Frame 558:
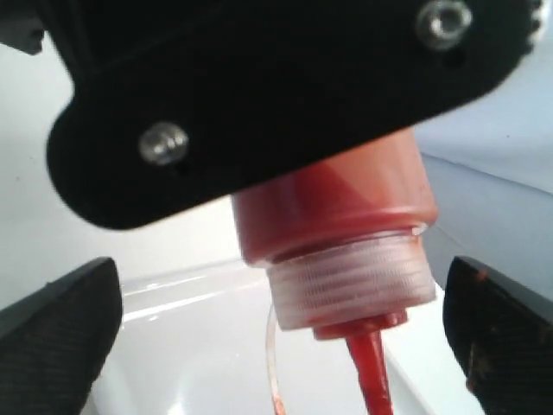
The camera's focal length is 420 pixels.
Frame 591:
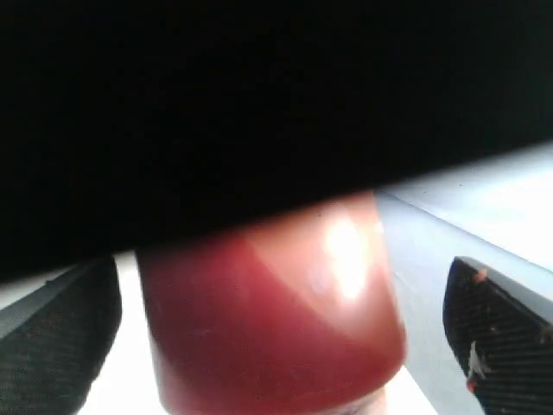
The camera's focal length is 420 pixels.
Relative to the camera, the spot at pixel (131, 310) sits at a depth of 28 centimeters.
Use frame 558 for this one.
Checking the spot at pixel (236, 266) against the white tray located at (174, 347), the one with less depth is the white tray located at (174, 347).
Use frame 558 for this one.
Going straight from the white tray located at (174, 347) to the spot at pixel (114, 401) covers 5 centimeters.
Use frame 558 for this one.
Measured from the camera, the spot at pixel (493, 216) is 100 centimeters away.
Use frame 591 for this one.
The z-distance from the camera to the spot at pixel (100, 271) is 11 centimeters.
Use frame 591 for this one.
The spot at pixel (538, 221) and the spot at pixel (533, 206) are 3 centimeters apart.
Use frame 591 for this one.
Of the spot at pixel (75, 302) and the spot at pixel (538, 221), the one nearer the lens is the spot at pixel (75, 302).
